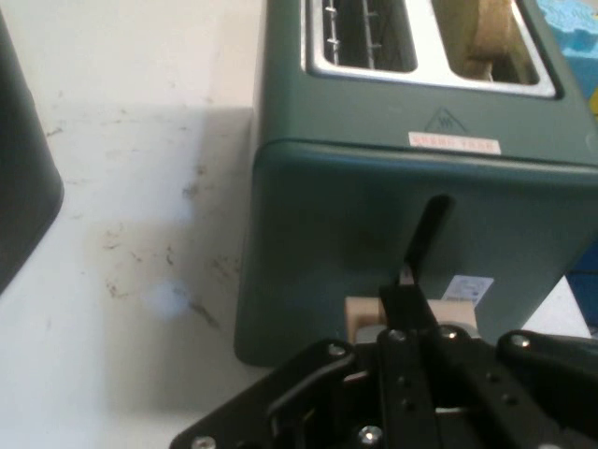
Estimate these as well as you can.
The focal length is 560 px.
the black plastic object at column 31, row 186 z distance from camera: 30.7 centimeters.
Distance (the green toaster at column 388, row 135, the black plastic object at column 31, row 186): 21.2 centimeters.
